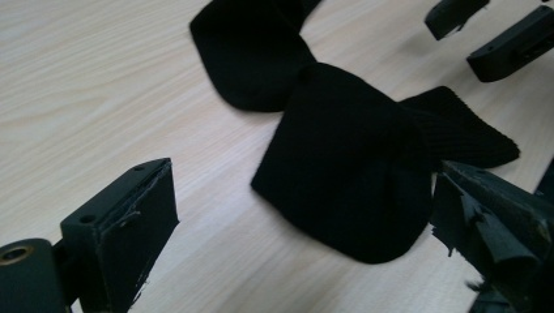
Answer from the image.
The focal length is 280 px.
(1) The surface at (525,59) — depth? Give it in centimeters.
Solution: The depth is 16.0 cm.
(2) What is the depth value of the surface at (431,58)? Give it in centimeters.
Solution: Around 24.7 cm.
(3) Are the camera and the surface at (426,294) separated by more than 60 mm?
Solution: yes
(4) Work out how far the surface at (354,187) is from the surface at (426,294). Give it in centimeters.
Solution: Roughly 6.1 cm in a straight line.
